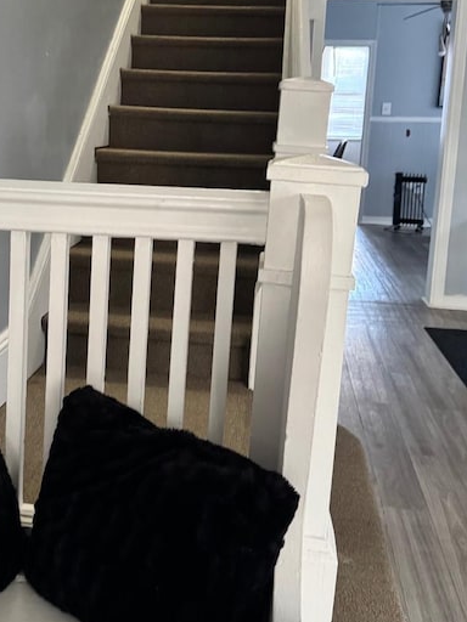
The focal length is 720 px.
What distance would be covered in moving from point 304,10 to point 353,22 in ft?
20.3

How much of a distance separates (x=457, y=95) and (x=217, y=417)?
12.3 feet

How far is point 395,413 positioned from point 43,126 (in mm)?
1807

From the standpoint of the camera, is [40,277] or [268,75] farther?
[268,75]

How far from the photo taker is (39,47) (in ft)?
6.87

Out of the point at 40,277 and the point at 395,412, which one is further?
the point at 395,412

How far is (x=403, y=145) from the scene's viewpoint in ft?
26.7

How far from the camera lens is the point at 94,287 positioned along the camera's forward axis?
3.85 ft

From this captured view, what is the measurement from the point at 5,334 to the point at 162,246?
0.71 meters

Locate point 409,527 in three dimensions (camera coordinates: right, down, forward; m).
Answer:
(0.51, 0.63, 2.24)

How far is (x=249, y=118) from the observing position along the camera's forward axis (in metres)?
2.84

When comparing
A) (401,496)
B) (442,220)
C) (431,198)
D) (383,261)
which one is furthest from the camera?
(431,198)

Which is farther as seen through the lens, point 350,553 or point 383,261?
point 383,261

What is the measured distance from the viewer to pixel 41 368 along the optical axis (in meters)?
2.33

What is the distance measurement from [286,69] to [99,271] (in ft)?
4.54

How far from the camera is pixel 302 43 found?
2.01m

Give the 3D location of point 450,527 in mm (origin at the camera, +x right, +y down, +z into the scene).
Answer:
(632, 629, 2260)

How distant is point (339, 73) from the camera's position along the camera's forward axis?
8.17 m

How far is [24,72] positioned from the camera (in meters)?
1.99

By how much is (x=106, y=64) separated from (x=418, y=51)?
5.96 meters

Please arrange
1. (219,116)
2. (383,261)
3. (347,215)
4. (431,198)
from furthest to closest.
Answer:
(431,198) > (383,261) > (219,116) > (347,215)

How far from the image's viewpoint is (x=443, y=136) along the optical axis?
4.48m

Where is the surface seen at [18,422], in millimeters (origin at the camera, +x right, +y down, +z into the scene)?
(-371, 191, 1248)
